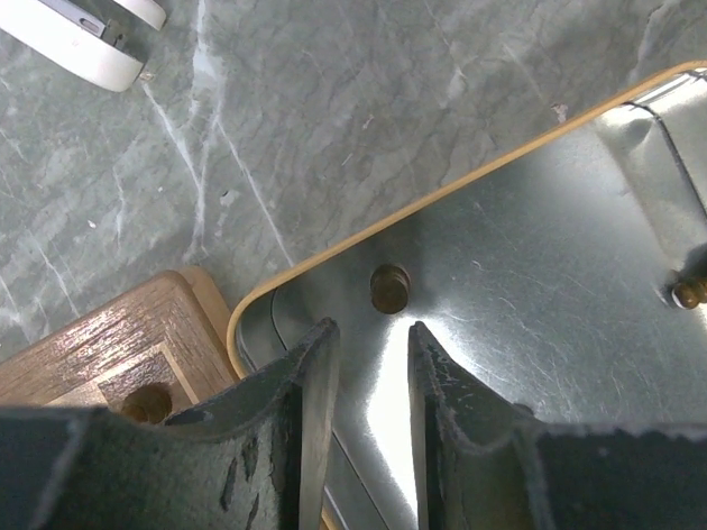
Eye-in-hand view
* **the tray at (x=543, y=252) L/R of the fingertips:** right
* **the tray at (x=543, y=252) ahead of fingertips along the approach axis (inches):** 2.2
